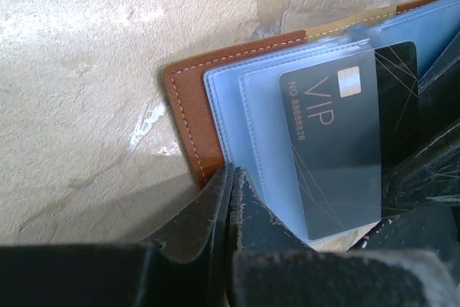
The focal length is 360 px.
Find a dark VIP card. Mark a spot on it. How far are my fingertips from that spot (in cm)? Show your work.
Where the fingertips would meet: at (232, 176), depth ≈ 14.8 cm
Dark VIP card: at (350, 105), depth ≈ 14.5 cm
Forward = object depth - fingertip depth = 14.5 - 14.8 = -0.3 cm
Right of the fingertips ≈ 4.8 cm
Down from the fingertips ≈ -2.9 cm
Straight-line distance = √(forward² + right² + down²) = √((-0.3)² + 4.8² + (-2.9)²) = 5.6 cm
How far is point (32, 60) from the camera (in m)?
0.104
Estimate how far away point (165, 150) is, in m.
0.135
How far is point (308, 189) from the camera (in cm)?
15.9
